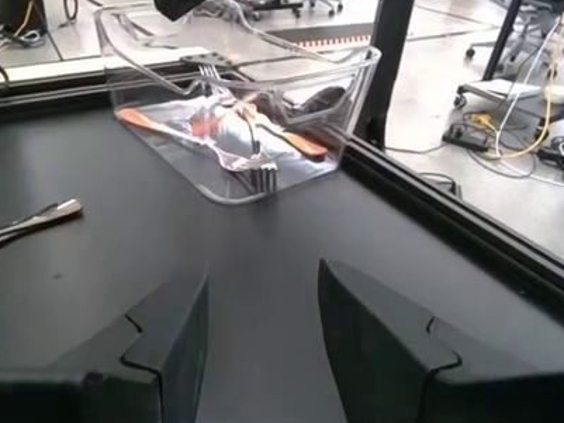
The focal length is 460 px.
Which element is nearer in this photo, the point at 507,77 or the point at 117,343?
the point at 117,343

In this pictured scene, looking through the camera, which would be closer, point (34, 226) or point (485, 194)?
point (34, 226)

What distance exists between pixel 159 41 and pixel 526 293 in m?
0.462

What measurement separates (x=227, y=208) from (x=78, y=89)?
0.263 metres

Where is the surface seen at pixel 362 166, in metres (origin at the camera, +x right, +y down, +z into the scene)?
(0.074, -0.043, 0.444)

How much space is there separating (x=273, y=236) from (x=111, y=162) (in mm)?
174

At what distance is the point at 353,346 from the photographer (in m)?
0.087

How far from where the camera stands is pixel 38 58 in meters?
2.946

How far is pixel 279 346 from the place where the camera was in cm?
26.7

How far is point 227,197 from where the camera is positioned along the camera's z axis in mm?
378

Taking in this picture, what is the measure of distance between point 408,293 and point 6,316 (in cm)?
25.5

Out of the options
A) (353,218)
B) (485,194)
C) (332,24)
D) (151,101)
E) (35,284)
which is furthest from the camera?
(332,24)

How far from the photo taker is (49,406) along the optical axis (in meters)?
0.033

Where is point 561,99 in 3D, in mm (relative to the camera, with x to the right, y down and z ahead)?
(1620, -663, 2869)

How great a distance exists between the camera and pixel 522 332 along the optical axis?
0.305m

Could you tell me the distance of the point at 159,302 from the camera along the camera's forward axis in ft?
0.250

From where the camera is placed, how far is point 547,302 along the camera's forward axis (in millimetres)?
331

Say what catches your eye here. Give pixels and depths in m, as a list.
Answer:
- black table (47,295): 0.268 m
